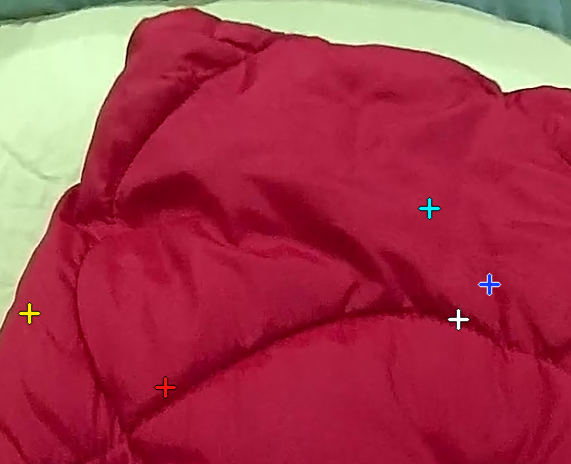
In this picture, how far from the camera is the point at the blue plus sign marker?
~12.1 centimeters
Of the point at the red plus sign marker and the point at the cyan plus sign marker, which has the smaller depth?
the point at the red plus sign marker
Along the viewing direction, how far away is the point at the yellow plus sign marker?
~11.9 centimeters
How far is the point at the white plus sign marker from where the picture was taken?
~11.7 centimeters
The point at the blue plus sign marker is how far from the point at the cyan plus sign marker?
~2.6 centimeters
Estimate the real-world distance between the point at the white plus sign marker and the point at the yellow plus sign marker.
~10.9 centimeters
